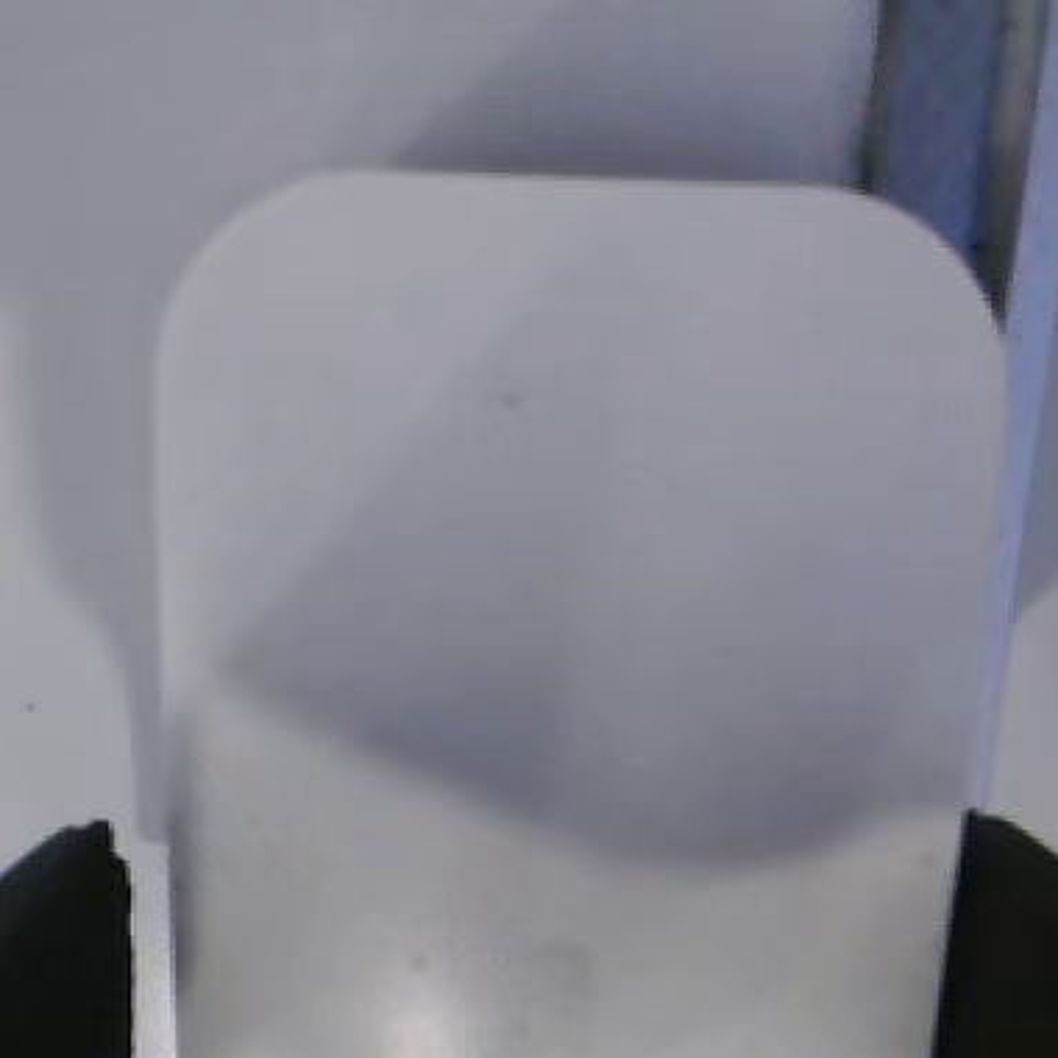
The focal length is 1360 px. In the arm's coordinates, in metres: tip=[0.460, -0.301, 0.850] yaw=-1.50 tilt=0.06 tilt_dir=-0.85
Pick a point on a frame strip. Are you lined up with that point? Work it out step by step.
Frame strip: pixel (934, 84)
Where the gripper would land: (524, 904)
Offset right in the image: about 0.036 m
Offset up in the image: about 0.067 m
Image right, in the arm's axes = (cos(yaw), sin(yaw)) = (cos(-1.50), sin(-1.50)) = (0.071, -0.997)
Image up, in the arm's axes = (-sin(yaw), cos(yaw)) = (0.997, 0.071)
Move = offset right * image right + offset up * image up = 0.036 * (0.071, -0.997) + 0.067 * (0.997, 0.071) = (0.069, -0.031) m
Target = tip + move = (0.460, -0.301) + (0.069, -0.031) = (0.529, -0.332) m
Length of the move = sqrt(0.069^2 + (-0.031)^2) = 0.076 m
Lined up (within 0.02 m)? 0.076 >= 0.02, so no
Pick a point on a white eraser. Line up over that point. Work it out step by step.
White eraser: pixel (574, 558)
Where the gripper would land: (524, 904)
Offset right in the image: about 0.002 m
Offset up in the image: about 0.035 m
Image right, in the arm's axes = (cos(yaw), sin(yaw)) = (cos(-1.50), sin(-1.50)) = (0.071, -0.997)
Image up, in the arm's axes = (-sin(yaw), cos(yaw)) = (0.997, 0.071)
Move = offset right * image right + offset up * image up = 0.002 * (0.071, -0.997) + 0.035 * (0.997, 0.071) = (0.035, 0.000) m
Target = tip + move = (0.460, -0.301) + (0.035, 0.000) = (0.495, -0.301) m
Length of the move = sqrt(0.035^2 + 0.000^2) = 0.035 m
Lined up before moving (within 0.02 m)? 0.035 >= 0.02, so no
